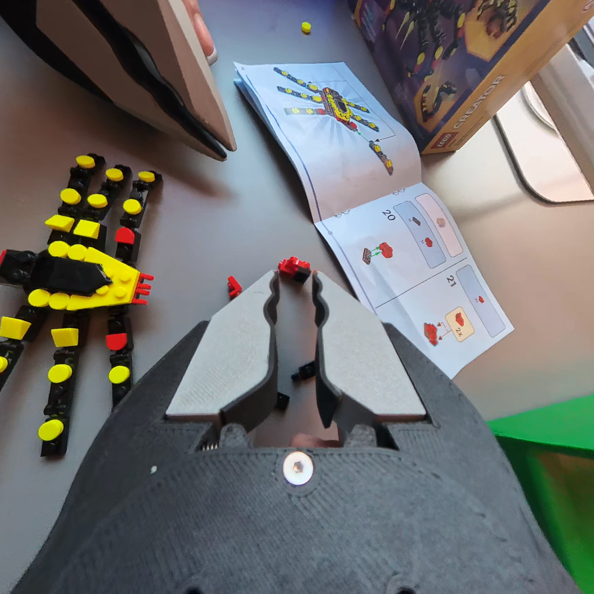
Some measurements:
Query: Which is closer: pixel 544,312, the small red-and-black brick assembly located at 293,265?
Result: In the comparison between pixel 544,312 and the small red-and-black brick assembly located at 293,265, the closer to the camera is the small red-and-black brick assembly located at 293,265.
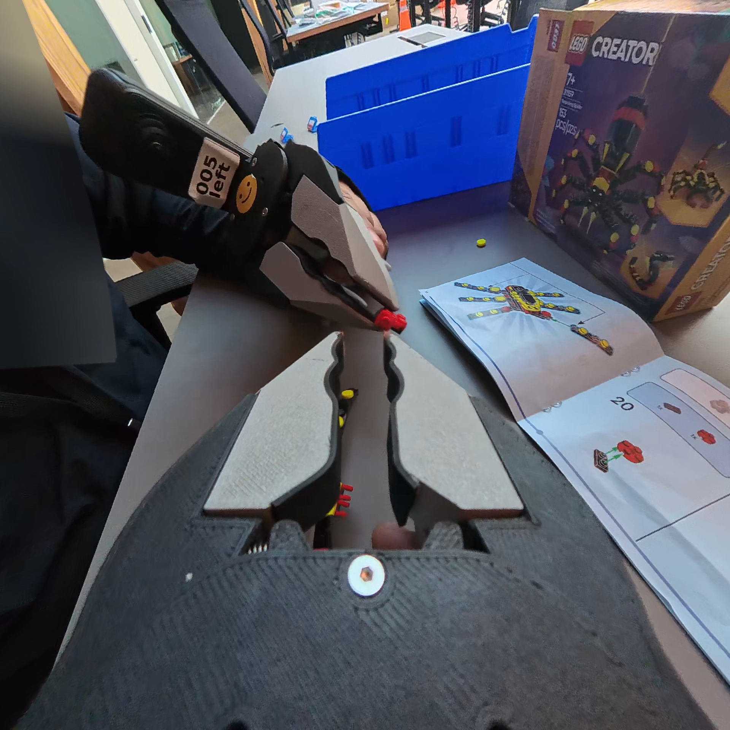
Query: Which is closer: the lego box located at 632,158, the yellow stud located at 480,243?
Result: In the comparison between the lego box located at 632,158 and the yellow stud located at 480,243, the closer to the camera is the lego box.
